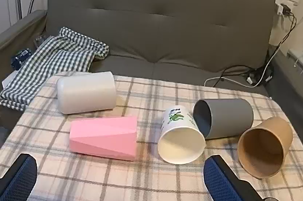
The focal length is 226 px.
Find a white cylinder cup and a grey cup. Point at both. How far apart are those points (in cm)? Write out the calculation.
White cylinder cup: at (87, 92), depth ≈ 39.0 cm
Grey cup: at (223, 113), depth ≈ 35.0 cm
Offset in the image plane ≈ 23.3 cm
Depth offset = 39.0 - 35.0 = 4.0 cm
Total distance = √(offset in the image plane² + depth offset²) = √(23.3² + 4.0²) = 23.6 cm
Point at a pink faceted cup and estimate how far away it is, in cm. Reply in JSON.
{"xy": [103, 138], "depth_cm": 30.9}
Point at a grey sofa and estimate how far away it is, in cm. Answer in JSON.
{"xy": [157, 21], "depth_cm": 101.2}
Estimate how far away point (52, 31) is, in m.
1.129
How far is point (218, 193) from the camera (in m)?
0.092
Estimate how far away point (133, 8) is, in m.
1.010
